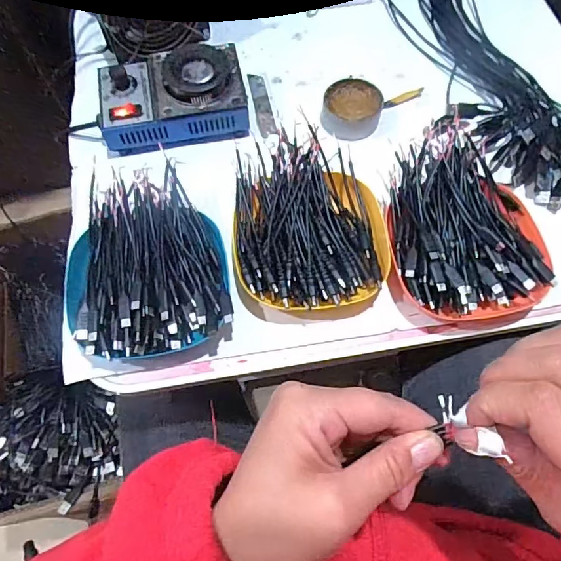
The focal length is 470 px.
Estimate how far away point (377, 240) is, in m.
0.41
